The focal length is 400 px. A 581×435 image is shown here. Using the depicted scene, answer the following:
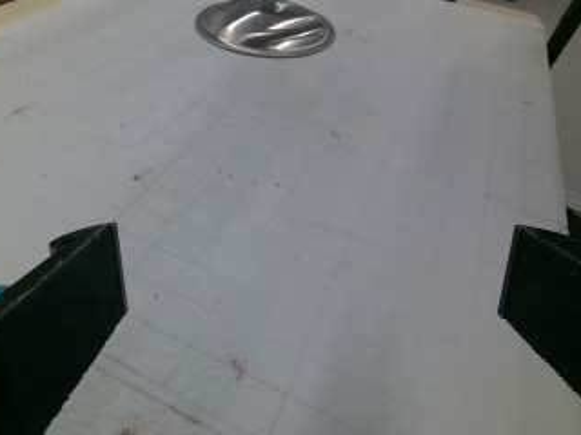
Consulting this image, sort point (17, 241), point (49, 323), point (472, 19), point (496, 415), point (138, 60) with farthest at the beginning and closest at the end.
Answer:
point (472, 19) > point (138, 60) > point (17, 241) > point (496, 415) > point (49, 323)

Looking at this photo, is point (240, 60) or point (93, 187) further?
point (240, 60)

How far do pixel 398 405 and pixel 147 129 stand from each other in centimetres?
23.3

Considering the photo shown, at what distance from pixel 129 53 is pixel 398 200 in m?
0.27

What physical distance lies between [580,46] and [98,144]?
128.4 cm

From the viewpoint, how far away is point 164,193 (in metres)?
0.24

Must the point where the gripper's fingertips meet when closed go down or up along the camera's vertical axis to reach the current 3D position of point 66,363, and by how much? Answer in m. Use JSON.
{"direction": "down", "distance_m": 0.019}

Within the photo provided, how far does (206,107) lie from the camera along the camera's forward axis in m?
0.30

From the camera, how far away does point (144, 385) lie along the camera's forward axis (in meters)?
0.16

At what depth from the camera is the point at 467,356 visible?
190mm

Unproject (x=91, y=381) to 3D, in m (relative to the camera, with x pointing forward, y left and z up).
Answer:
(0.159, 0.083, -0.068)

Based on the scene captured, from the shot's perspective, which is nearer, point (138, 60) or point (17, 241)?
point (17, 241)

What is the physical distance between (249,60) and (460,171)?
0.21 m

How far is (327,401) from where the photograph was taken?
6.59 inches

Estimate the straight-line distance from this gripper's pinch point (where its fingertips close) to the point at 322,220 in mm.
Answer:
125

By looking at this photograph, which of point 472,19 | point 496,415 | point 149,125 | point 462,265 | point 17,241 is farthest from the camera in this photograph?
point 472,19

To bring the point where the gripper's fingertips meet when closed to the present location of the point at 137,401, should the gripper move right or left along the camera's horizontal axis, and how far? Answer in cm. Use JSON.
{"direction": "left", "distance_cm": 6.7}

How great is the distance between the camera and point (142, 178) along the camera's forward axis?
244mm

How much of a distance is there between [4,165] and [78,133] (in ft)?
0.17

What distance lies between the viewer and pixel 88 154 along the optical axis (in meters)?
0.25

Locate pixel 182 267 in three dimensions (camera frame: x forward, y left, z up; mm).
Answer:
(203, 57, -26)

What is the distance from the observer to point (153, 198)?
0.767ft

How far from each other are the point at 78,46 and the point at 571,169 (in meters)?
1.43

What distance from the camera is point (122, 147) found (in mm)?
262

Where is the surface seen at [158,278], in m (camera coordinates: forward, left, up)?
(0.197, 0.067, -0.031)

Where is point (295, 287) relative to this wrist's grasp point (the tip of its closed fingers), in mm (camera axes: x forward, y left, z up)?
(90, 2, -29)

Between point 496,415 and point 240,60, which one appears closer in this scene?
point 496,415
